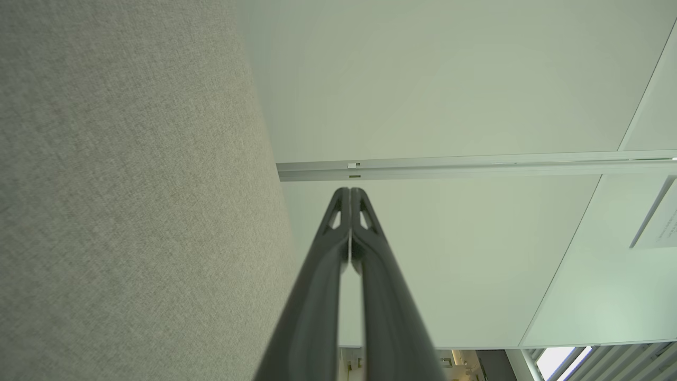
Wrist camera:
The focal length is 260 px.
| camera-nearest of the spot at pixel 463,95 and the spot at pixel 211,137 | the spot at pixel 211,137 |
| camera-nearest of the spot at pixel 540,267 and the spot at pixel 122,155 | the spot at pixel 122,155 |
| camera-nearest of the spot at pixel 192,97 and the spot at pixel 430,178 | the spot at pixel 192,97 |
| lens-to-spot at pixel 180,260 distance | 0.196 m |
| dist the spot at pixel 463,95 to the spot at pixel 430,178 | 0.243 m |
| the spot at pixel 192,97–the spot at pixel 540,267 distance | 1.176 m |
